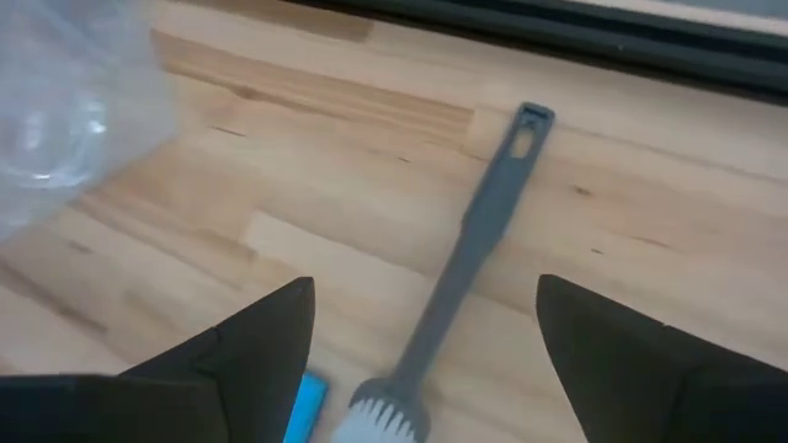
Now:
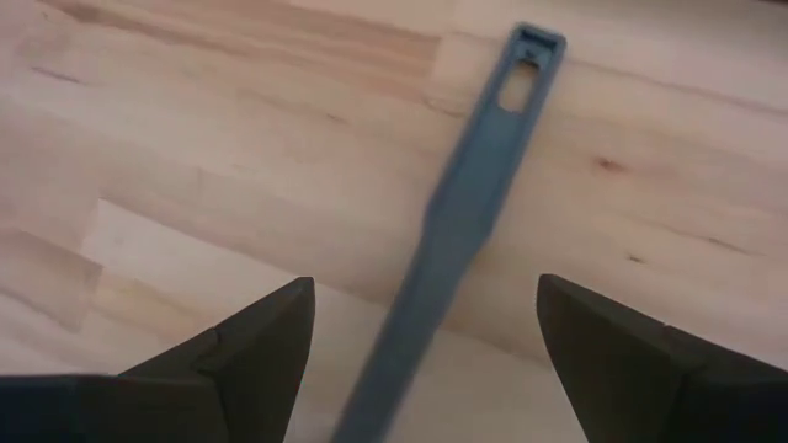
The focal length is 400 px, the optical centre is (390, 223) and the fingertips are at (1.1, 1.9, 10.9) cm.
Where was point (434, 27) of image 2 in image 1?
[470, 104]
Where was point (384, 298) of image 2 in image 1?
[434, 275]
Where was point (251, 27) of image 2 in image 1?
[354, 102]
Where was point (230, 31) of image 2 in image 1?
[340, 104]
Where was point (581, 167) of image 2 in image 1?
[563, 193]
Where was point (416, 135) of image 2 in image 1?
[456, 172]
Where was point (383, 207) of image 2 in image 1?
[434, 217]
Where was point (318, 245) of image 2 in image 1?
[392, 240]
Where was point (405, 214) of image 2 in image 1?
[448, 220]
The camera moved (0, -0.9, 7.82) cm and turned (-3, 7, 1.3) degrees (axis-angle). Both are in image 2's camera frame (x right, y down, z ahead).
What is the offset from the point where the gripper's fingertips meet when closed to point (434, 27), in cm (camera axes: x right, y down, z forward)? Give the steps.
In image 1: (470, 104)
Lens distortion: small
Corrected for the turn = (470, 104) rotated by (3, -7, -1.3) degrees = (418, 82)
Parallax in y = 82 - 27 = 55 px
Pixels from centre = 82 - 223 = -141 px
Depth = (focal length * move down - pixels from centre * move ahead) / parallax = (400 * (-0.9) - (-141) * 7.82) / 55 = (-360 - (-1102.62)) / 55 = 742.62 / 55 = 13.5 cm
Right of the camera = (x - centre x) * depth / focal length = (434 - 390) * 13.5 / 400 = 1.5 cm
Down from the camera = (y - centre y) * depth / focal length = (27 - 223) * 13.5 / 400 = -6.6 cm
From the fingertips = (right, down, depth) - fingertips = (1.5, -6.6, 13.5) - (1.1, 1.9, 10.9) = (0.4, -8.5, 2.6) cm
Is that point where the fingertips would close? no
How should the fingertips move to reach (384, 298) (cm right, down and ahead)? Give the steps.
In image 1: (434, 275)
Lens distortion: small
Corrected for the turn = (434, 275) rotated by (3, -7, -1.3) degrees = (386, 253)
Parallax in y = 253 - 298 = -45 px
Pixels from centre = 253 - 223 = 30 px
Depth = (focal length * move down - pixels from centre * move ahead) / parallax = (400 * (-0.9) - 30 * 7.82) / (-45) = (-360 - 234.6) / (-45) = -594.6 / (-45) = 13.2 cm
Right of the camera = (x - centre x) * depth / focal length = (384 - 390) * 13.2 / 400 = -0.2 cm
Down from the camera = (y - centre y) * depth / focal length = (298 - 223) * 13.2 / 400 = 2.5 cm
From the fingertips = (right, down, depth) - fingertips = (-0.2, 2.5, 13.2) - (1.1, 1.9, 10.9) = (-1.3, 0.6, 2.3) cm
Is that point where the fingertips would close? no
